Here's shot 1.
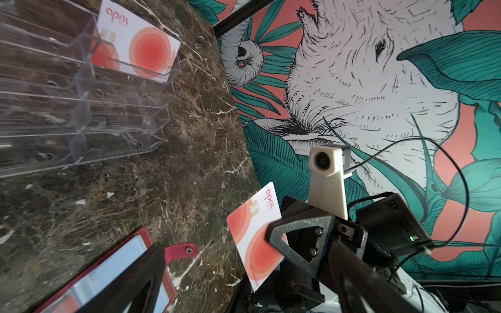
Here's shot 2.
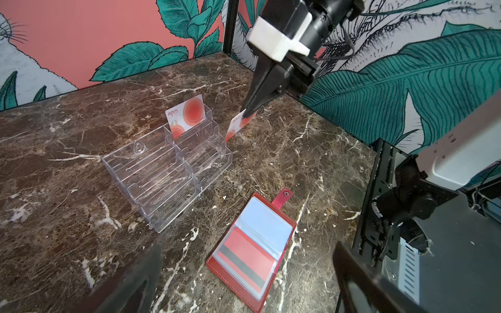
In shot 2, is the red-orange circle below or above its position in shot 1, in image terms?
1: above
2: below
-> 2
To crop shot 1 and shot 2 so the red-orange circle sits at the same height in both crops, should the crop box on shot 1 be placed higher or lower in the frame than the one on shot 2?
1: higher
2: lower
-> 1
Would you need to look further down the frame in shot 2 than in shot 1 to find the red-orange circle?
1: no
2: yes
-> 2
